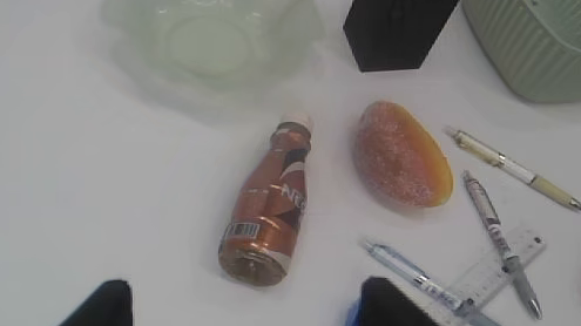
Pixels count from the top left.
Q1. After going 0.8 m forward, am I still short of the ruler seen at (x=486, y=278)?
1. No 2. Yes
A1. 1

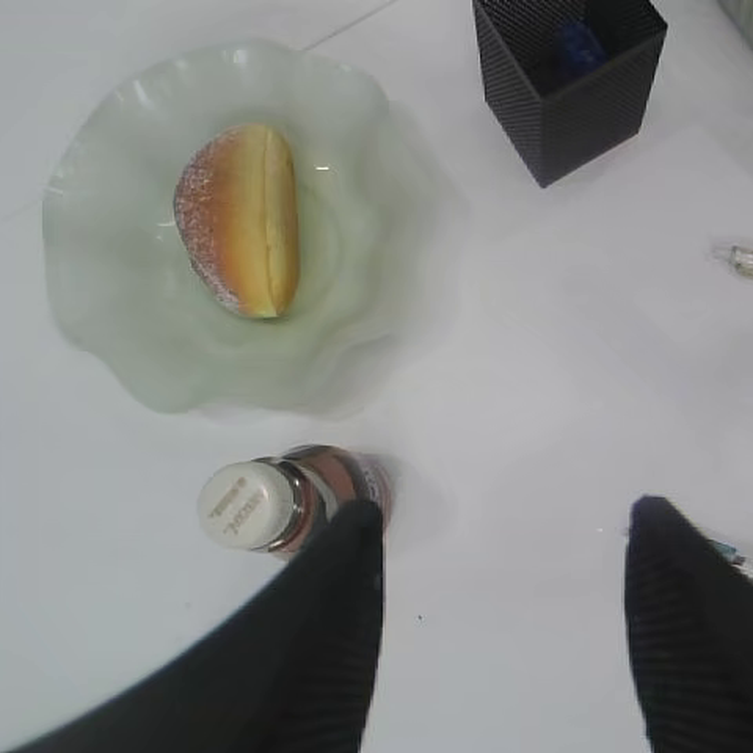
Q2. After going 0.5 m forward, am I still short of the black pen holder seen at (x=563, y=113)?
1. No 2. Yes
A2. 1

